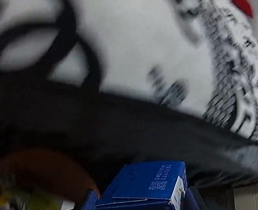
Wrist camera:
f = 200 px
Would you say the spot at pixel 234,14 is behind the spot at pixel 72,108, depth-wise, from the camera's view?
a) Yes
b) No
a)
I want to know how far the spot at pixel 72,108 is from the spot at pixel 15,182.
a) 34.7 cm
b) 15.8 cm
a)
The spot at pixel 112,2 — depth?
a) 20.8 cm
b) 14.0 cm
b)
